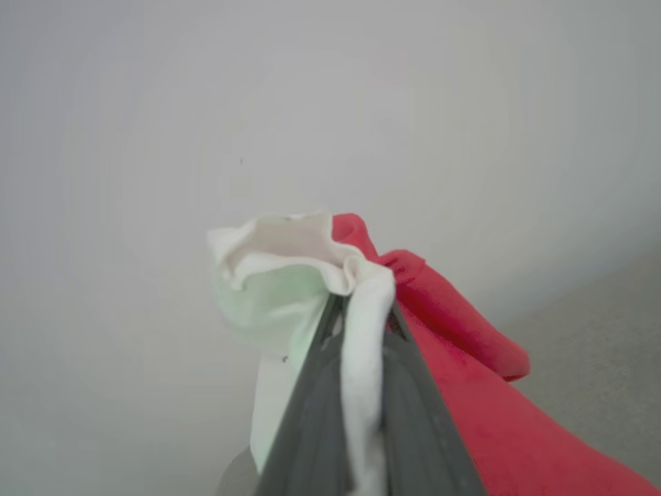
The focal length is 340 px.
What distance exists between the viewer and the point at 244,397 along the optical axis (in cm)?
61.3

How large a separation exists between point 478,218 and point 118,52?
512mm

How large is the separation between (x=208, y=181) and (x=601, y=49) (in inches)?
22.66

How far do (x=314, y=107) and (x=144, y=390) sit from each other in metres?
0.53

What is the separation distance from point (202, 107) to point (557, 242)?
602 millimetres

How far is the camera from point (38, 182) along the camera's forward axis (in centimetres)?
42.1

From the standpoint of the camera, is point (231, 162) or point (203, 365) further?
point (203, 365)

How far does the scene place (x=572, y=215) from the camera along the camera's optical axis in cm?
55.3

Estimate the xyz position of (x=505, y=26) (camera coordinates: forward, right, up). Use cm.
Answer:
(41.7, 22.4, 28.6)

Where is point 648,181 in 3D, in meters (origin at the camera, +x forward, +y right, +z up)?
(0.548, 0.579, 0.123)

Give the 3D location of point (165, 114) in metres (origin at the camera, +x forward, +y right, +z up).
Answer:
(0.410, -0.188, 0.153)

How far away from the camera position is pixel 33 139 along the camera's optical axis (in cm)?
40.1

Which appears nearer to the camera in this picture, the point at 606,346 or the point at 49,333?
the point at 606,346

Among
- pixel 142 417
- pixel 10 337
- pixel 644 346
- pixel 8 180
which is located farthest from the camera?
pixel 142 417

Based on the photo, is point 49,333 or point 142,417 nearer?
point 49,333

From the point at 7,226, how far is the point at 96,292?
0.13 meters

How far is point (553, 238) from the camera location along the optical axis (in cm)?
56.7

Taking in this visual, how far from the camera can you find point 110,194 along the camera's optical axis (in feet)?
1.44

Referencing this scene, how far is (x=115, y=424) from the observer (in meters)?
0.61

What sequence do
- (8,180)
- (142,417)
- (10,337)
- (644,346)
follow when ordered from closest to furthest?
(644,346)
(8,180)
(10,337)
(142,417)

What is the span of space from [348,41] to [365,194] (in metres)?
0.19

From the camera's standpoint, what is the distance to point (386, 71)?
0.42m

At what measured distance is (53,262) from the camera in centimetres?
46.4
